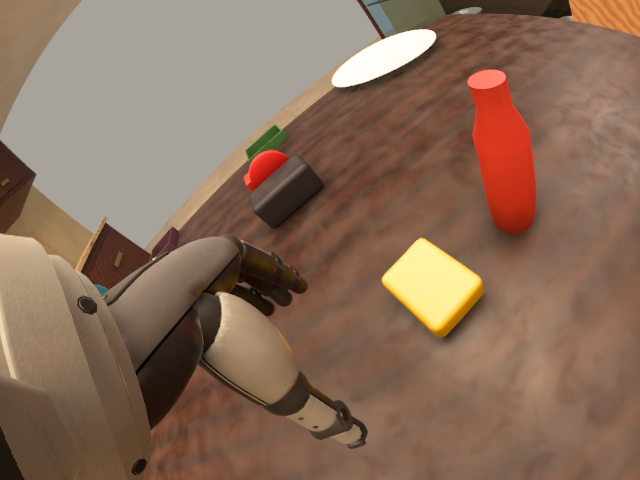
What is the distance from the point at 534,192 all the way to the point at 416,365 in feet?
0.515

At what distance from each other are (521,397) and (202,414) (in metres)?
0.334

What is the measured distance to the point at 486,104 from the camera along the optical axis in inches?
4.97

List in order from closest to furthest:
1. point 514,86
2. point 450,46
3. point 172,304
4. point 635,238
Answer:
point 172,304, point 635,238, point 514,86, point 450,46

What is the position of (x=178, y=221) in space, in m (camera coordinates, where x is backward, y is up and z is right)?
(-3.477, 0.251, -1.919)

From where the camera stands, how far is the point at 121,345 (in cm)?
4.0

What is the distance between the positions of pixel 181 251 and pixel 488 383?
19.6 centimetres

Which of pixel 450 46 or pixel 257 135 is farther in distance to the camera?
pixel 257 135

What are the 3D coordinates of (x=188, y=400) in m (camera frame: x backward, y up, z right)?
(-0.308, -0.217, -0.178)

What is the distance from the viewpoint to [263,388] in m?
0.074

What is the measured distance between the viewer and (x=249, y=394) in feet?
0.245

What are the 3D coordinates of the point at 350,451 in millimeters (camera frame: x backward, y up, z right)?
(-174, -163, 24)

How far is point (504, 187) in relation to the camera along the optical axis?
0.160 meters

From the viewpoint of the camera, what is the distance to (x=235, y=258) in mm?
101

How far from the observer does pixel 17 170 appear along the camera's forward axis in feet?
4.929

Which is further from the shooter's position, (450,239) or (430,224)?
(430,224)

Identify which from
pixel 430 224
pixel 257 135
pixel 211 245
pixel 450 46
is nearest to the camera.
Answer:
pixel 211 245

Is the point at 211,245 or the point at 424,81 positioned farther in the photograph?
the point at 424,81

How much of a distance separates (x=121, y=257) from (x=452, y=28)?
9.525 ft

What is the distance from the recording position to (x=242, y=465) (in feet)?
0.690

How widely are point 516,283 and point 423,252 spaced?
80mm

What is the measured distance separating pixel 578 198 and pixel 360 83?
0.512 meters

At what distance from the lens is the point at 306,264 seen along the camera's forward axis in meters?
0.325
